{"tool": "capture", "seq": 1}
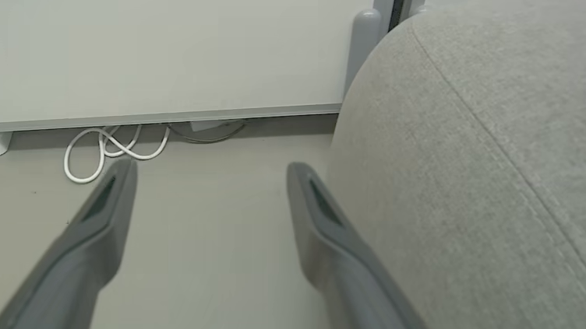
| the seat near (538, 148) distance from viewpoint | 18 cm |
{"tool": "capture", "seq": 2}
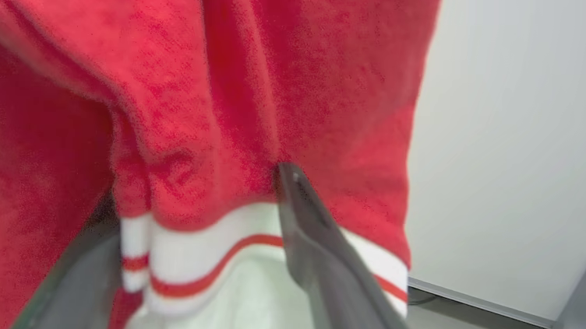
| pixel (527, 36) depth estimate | 55 cm |
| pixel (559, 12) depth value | 53 cm |
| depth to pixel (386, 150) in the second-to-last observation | 26 cm |
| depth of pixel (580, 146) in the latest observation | 59 cm |
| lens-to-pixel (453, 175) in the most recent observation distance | 66 cm |
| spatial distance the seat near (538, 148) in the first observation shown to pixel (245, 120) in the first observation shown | 62 cm |
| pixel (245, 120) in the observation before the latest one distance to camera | 77 cm |
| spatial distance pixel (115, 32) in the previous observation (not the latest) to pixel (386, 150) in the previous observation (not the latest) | 47 cm |
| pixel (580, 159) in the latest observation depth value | 60 cm |
